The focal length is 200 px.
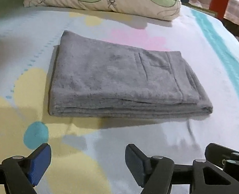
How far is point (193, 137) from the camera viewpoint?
0.985 feet

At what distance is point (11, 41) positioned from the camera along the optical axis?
0.44 meters

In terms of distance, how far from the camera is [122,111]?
1.006 ft

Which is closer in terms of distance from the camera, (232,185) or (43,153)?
(232,185)

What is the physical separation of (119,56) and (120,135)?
7.06 inches

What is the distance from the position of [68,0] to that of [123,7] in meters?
0.22

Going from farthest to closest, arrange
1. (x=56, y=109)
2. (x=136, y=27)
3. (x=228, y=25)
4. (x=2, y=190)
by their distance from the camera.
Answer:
(x=228, y=25) → (x=136, y=27) → (x=56, y=109) → (x=2, y=190)

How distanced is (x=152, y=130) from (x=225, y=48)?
0.62 m

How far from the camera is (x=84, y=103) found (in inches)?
11.43

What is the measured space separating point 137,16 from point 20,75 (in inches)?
21.94

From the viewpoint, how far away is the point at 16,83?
0.32m

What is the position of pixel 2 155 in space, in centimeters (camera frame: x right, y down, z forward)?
(-15.1, 7.8, 21.2)

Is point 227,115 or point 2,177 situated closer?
point 2,177

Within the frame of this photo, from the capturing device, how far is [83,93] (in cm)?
28.9

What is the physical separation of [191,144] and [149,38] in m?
0.39

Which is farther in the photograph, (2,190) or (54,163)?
(54,163)

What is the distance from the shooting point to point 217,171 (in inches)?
3.26

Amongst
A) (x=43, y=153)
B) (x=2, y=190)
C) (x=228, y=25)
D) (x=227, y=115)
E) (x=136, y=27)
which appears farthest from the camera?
(x=228, y=25)

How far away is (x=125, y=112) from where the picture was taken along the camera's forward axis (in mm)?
308

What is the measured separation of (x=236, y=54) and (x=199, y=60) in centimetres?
30.4

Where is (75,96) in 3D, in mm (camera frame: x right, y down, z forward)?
(-65, -1, 286)

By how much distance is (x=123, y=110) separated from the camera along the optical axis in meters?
0.31

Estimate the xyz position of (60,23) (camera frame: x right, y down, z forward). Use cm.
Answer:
(-18.2, -23.5, 56.6)
